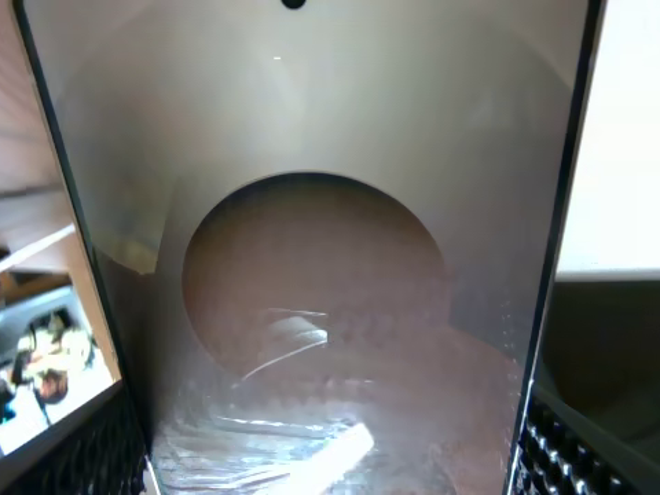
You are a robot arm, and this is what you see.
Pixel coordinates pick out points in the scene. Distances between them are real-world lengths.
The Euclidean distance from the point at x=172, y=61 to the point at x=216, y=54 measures 0.7 cm.
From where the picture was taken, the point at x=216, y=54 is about 6.8 cm away.
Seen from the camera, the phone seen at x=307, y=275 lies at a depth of 8.0 cm.
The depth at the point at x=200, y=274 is 8.1 cm.
